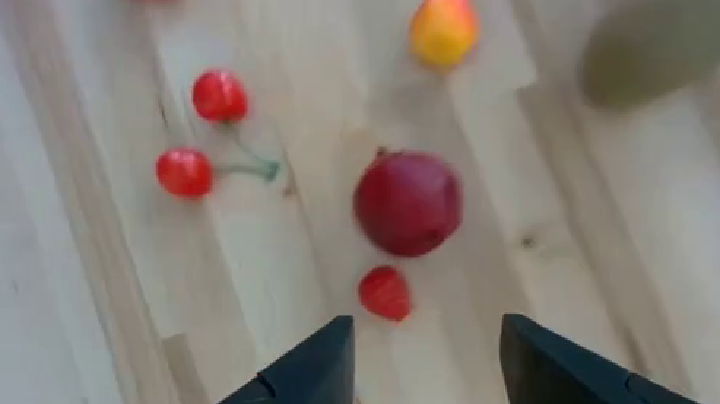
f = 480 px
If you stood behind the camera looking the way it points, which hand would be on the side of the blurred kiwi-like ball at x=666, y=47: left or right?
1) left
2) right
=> 2
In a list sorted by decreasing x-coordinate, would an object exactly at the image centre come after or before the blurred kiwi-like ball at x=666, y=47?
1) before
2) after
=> 2
